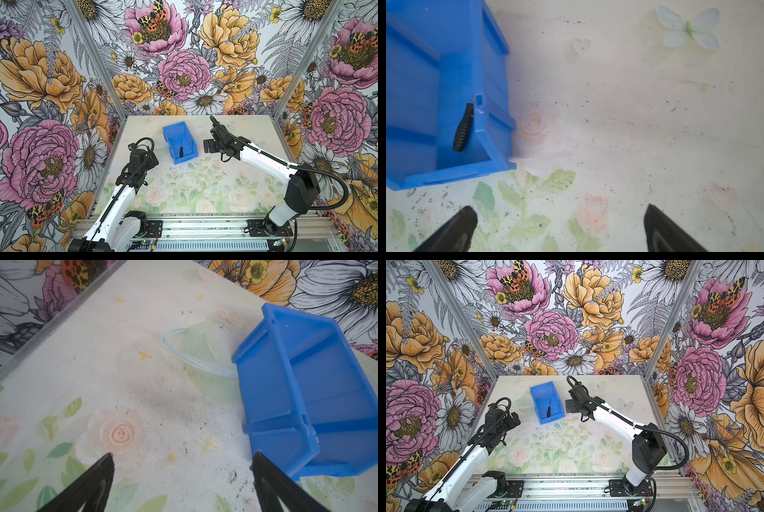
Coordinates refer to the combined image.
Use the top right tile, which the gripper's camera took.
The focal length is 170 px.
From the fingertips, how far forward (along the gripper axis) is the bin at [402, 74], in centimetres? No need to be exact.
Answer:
18 cm more.
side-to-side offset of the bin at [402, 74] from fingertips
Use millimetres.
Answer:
Estimate: 218 mm left.
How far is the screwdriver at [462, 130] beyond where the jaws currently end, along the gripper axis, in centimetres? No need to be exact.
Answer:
About 17 cm.
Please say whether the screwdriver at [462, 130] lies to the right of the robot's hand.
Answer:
no
